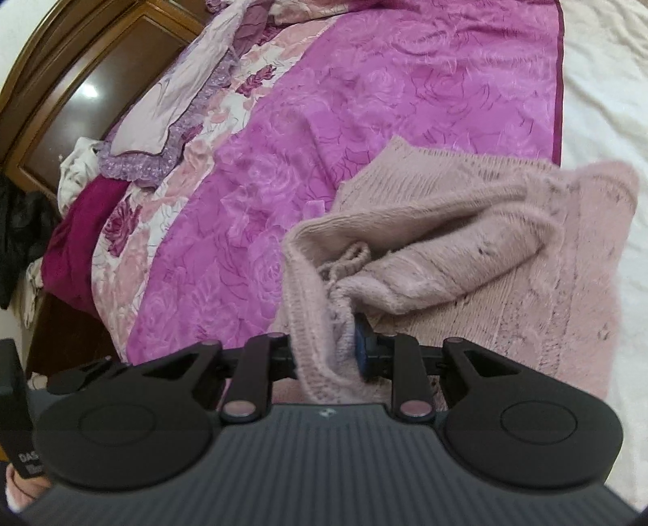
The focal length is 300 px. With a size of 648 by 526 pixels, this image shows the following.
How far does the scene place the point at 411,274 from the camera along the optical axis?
0.136m

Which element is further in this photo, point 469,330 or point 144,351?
point 144,351

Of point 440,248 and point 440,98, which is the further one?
point 440,98

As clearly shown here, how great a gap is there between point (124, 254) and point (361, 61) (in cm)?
48.3

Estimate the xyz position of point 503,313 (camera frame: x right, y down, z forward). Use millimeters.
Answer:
(89, 33, 133)

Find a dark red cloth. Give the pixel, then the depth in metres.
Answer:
(77, 242), 0.476 metres

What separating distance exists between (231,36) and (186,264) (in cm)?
55.6

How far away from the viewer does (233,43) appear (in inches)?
21.95

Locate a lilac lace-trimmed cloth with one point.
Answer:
(143, 168)

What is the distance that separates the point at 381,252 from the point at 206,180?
32.6 cm

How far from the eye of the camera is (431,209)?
0.467 ft

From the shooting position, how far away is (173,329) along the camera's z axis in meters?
0.302

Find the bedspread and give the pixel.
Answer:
[608,81]

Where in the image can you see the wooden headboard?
(81, 68)

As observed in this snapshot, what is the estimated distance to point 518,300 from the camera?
0.133 metres

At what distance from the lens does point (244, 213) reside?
322 mm

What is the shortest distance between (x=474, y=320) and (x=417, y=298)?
3.5cm

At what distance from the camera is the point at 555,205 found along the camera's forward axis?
0.153 meters

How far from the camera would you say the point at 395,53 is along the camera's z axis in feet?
1.105

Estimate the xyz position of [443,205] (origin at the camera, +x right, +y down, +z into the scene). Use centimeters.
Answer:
(5.7, -2.1, 14.2)

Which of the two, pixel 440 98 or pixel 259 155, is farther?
pixel 259 155
